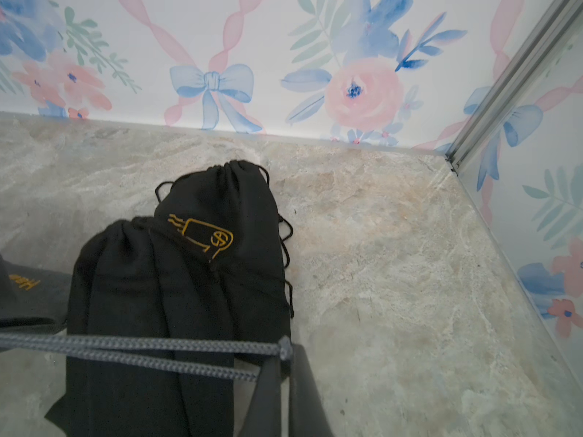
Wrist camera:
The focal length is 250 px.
<question>delta depth the spot at pixel [205, 102] vs the spot at pixel [395, 27]? Answer in a sentence.</question>
<answer>That's about 76 mm.</answer>
<question>delta depth the spot at pixel [516, 270] vs the spot at pixel [232, 180]? Answer in a sentence.</question>
<answer>That's about 103 mm.</answer>
<question>Range to the spot at pixel [98, 193]? Tell me briefly.</question>
<answer>Roughly 384 mm from the viewpoint.</answer>
<question>Give me the depth of the spot at pixel [229, 95]. Answer in a sentence.</question>
<answer>It's roughly 420 mm from the lens.</answer>
<question>How far away from the viewer does the spot at pixel [8, 69] sit? Tell me briefly.</question>
<answer>Looks like 392 mm.</answer>
